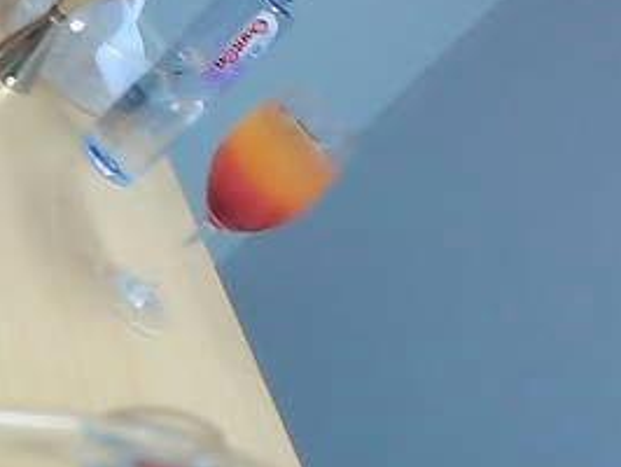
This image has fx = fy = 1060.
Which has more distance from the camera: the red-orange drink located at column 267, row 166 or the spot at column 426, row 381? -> The spot at column 426, row 381 is the more distant one.
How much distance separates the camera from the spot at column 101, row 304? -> Close to 0.75 meters.
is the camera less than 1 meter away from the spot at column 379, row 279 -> No
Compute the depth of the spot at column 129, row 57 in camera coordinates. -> I'd say 1.02 meters.
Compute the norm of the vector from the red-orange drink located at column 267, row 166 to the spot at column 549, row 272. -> Best guess: 1.43 meters.
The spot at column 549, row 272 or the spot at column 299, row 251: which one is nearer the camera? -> The spot at column 549, row 272, by the look of it.
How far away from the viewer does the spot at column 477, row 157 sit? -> 2.36 meters from the camera.
